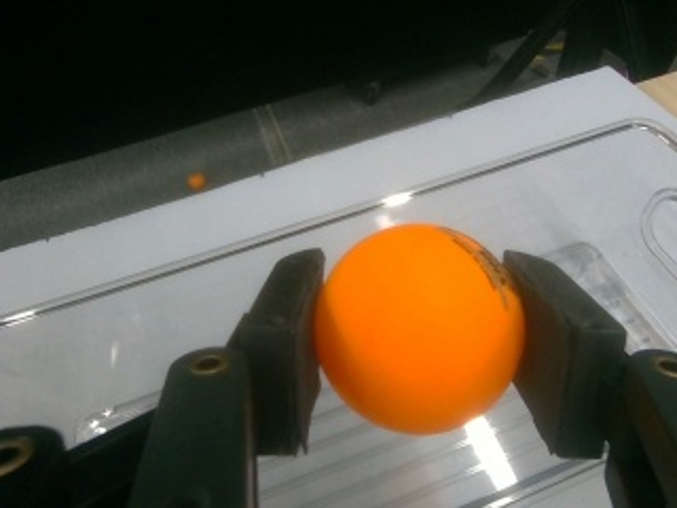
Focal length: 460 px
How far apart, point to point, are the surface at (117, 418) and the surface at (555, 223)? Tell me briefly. Best guess: 21.7 centimeters.
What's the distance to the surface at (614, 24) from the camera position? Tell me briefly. Approximately 112.9 centimeters.
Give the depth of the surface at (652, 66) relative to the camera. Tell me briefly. About 113.9 centimeters from the camera.
